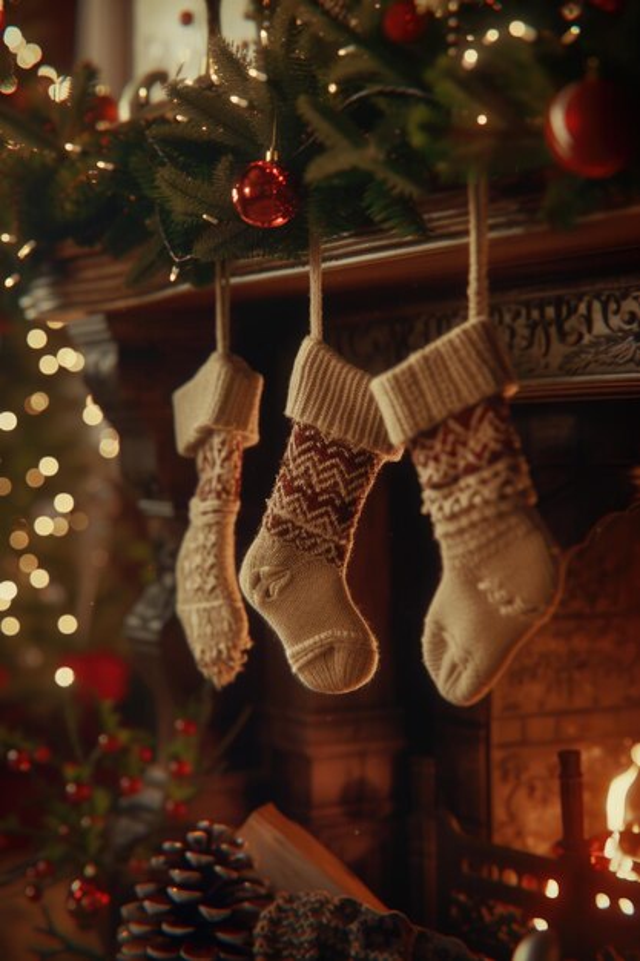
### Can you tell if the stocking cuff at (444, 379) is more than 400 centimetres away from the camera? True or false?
false

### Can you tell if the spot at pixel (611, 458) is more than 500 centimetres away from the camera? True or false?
false

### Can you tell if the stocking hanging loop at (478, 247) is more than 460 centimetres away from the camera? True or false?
false

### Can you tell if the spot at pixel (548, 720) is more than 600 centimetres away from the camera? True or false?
false

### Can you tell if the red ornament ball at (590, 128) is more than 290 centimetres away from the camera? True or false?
false

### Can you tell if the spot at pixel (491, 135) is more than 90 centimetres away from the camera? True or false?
true

